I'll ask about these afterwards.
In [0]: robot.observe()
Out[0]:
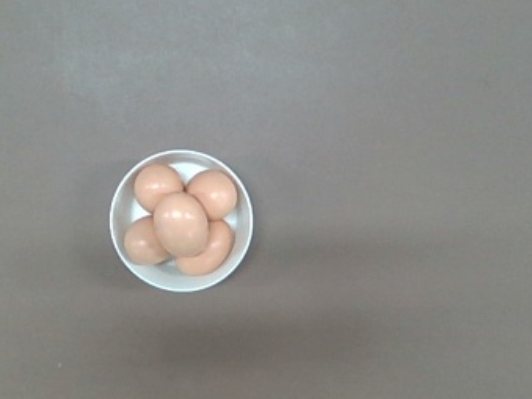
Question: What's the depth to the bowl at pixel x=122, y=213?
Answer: 51.7 cm from the camera.

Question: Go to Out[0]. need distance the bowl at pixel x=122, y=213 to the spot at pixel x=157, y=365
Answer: About 15.4 cm.

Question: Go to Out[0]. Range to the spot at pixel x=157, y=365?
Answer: Roughly 56.3 cm.

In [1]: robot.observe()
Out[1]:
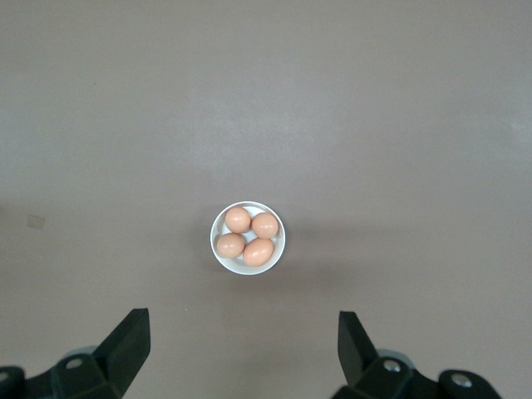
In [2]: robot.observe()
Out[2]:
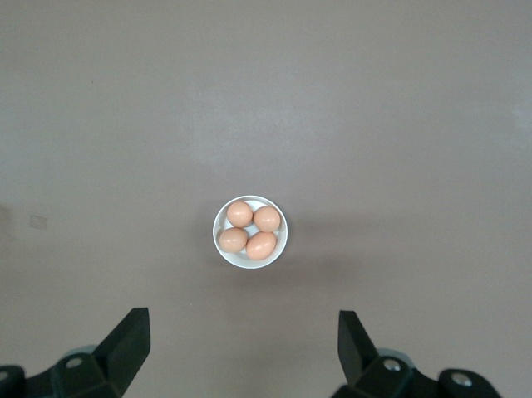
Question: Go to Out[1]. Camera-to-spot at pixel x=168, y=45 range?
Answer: Its depth is about 52.8 cm.

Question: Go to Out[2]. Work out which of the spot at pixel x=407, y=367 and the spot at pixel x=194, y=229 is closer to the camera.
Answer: Pretty sure it's the spot at pixel x=407, y=367.

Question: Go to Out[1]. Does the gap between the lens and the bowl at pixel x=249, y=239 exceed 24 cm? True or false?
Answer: True.

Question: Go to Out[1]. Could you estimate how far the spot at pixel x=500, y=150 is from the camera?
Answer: Maybe 54.7 cm.

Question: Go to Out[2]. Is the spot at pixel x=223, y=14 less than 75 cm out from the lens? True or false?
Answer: True.

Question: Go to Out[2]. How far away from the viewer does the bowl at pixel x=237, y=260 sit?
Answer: Estimated at 53.0 cm.

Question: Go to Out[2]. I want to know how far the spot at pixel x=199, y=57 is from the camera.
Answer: About 52.8 cm from the camera.

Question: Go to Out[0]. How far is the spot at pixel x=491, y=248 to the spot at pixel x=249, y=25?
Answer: It's about 29.7 cm.

